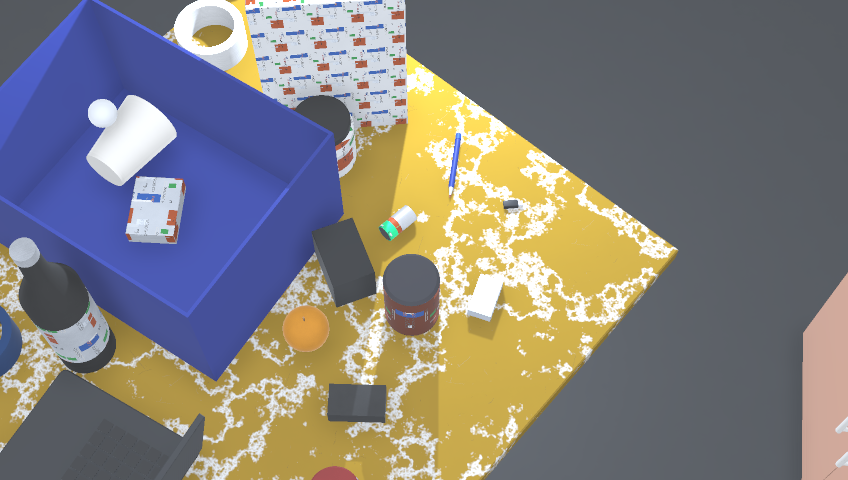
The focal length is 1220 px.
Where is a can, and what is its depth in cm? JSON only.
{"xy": [411, 294], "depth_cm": 156.4}
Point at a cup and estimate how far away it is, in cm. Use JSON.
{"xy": [130, 140], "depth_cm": 170.1}
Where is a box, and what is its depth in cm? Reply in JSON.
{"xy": [156, 210], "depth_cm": 170.9}
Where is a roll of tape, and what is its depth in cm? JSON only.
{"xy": [208, 17], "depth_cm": 186.8}
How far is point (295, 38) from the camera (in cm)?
159.3
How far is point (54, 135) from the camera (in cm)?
173.1
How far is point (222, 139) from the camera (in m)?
1.77
